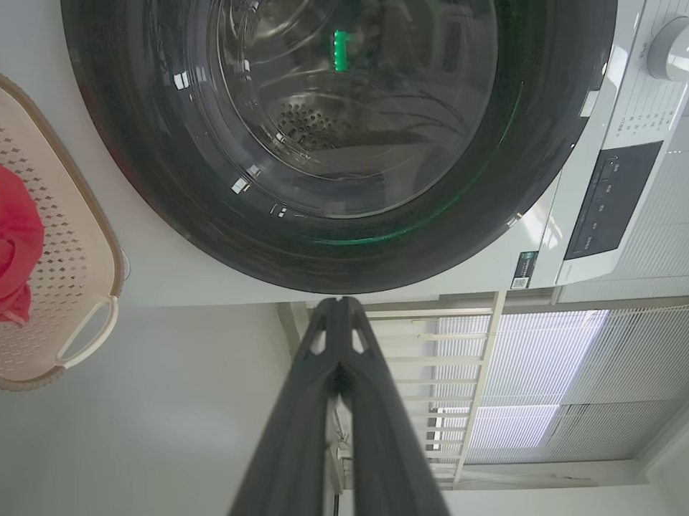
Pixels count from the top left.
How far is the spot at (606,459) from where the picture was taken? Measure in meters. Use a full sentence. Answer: The distance from the camera to the spot at (606,459) comes out to 2.483m.
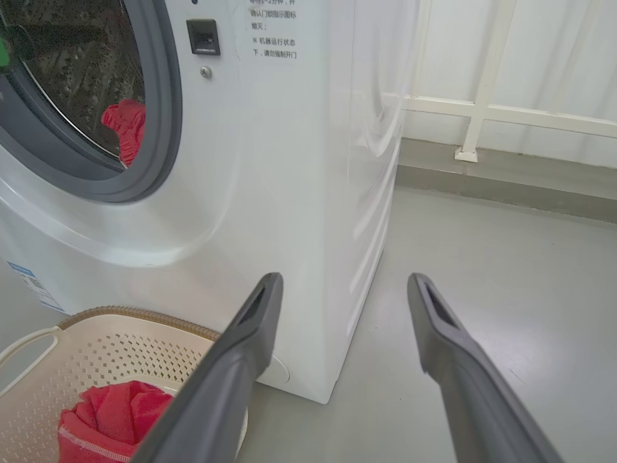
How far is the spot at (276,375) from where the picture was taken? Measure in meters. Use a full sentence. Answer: The distance from the camera to the spot at (276,375) comes out to 0.411m.
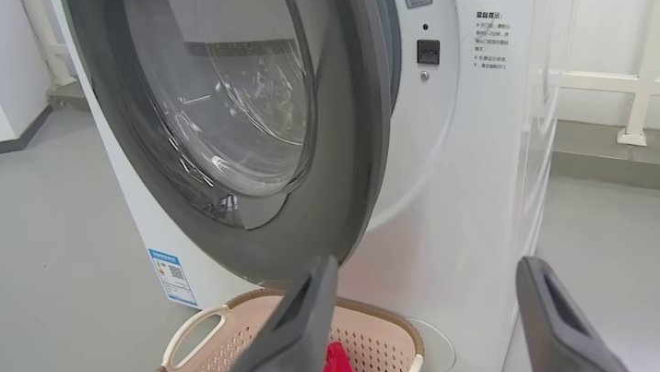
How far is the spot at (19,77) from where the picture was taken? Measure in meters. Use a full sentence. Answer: The distance from the camera to the spot at (19,77) comes out to 1.637m.
